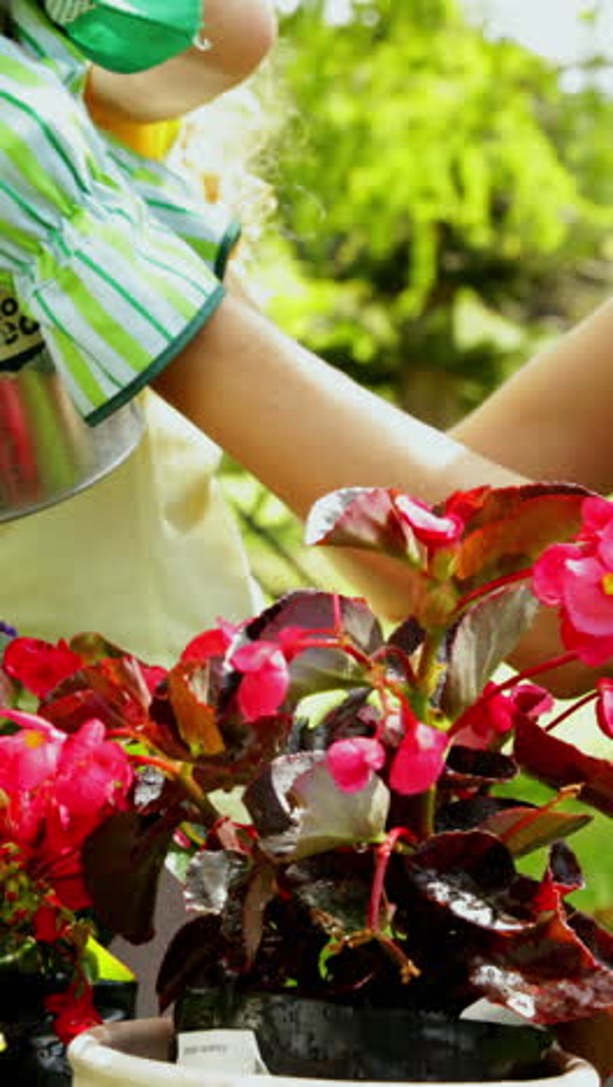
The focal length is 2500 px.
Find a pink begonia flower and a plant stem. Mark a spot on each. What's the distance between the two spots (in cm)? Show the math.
Pink begonia flower: at (500, 714), depth ≈ 121.7 cm
Plant stem: at (381, 874), depth ≈ 111.5 cm
Offset across the image ≈ 8.9 cm
Depth offset = 121.7 - 111.5 = 10.2 cm
Total distance = √(offset across the image² + depth offset²) = √(8.9² + 10.2²) = 13.5 cm
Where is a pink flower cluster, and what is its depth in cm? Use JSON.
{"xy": [402, 762], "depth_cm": 111.9}
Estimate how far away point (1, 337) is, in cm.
150.1
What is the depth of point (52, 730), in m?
1.227
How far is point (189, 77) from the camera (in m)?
1.699
